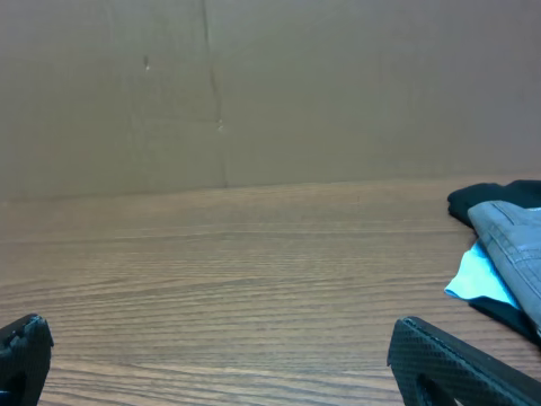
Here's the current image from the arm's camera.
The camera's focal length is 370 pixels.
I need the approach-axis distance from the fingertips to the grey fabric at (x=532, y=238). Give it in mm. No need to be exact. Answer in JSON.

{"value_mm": 219}

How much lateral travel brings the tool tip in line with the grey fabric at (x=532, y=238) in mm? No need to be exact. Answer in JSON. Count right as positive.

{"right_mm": 286}

